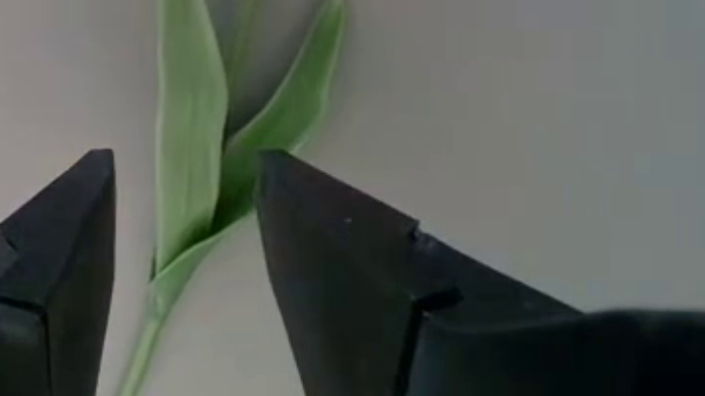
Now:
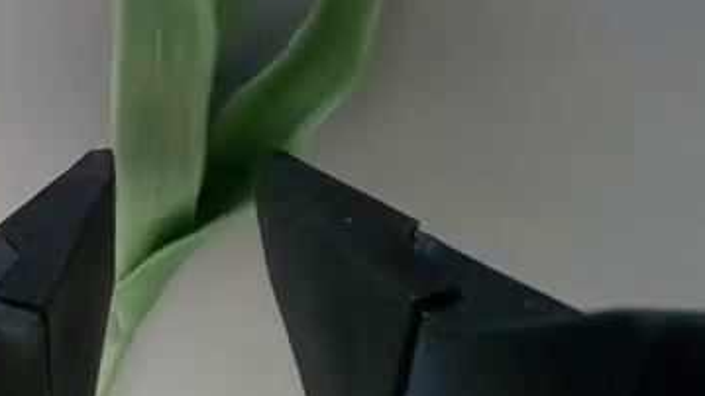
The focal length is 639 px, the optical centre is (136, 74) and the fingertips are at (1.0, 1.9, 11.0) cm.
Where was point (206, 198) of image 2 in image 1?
[220, 211]
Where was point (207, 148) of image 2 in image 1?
[220, 172]
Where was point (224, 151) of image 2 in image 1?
[232, 176]
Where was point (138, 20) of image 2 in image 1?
[174, 86]
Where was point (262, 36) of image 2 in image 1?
[252, 97]
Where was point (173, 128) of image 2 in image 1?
[198, 158]
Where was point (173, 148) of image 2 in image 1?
[198, 172]
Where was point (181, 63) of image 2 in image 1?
[203, 113]
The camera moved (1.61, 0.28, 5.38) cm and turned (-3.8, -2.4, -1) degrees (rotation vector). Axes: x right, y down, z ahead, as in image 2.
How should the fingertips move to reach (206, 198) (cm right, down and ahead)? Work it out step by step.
Match in image 1: (220, 211)
Lens distortion: small
With the camera's turn undone = (220, 211) rotated by (3.8, 2.4, 1) degrees = (244, 170)
Shift in x = 244 − 206 = 38 px
Pixels from centre = 244 − 136 = 108 px
Depth = (focal length × move right − pixels from centre × move ahead) / shift = (639 × 1.61 − 108 × 5.38) / 38 = (1028.79 − 581.04) / 38 = 447.75 / 38 = 11.8 cm
Right of the camera = (x − centre x) × depth / focal length = (206 − 136) × 11.8 / 639 = 1.3 cm
Down from the camera = (y − centre y) × depth / focal length = (198 − 74) × 11.8 / 639 = 2.3 cm
From the fingertips = (right, down, depth) − fingertips = (1.3, 2.3, 11.8) − (1.0, 1.9, 11.0) = (0.3, 0.4, 0.8) cm
Would closing now pinch that exact spot? maybe
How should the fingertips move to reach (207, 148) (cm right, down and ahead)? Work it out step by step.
Match in image 1: (220, 172)
Lens distortion: small
With the camera's turn undone = (220, 172) rotated by (3.8, 2.4, 1) degrees = (245, 131)
Shift in x = 245 − 207 = 38 px
Pixels from centre = 245 − 136 = 109 px
Depth = (focal length × move right − pixels from centre × move ahead) / shift = (639 × 1.61 − 109 × 5.38) / 38 = (1028.79 − 586.42) / 38 = 442.37 / 38 = 11.6 cm
Right of the camera = (x − centre x) × depth / focal length = (207 − 136) × 11.6 / 639 = 1.3 cm
Down from the camera = (y − centre y) × depth / focal length = (148 − 74) × 11.6 / 639 = 1.3 cm
From the fingertips = (right, down, depth) − fingertips = (1.3, 1.3, 11.6) − (1.0, 1.9, 11.0) = (0.3, -0.6, 0.6) cm
Would closing now pinch that exact spot? maybe
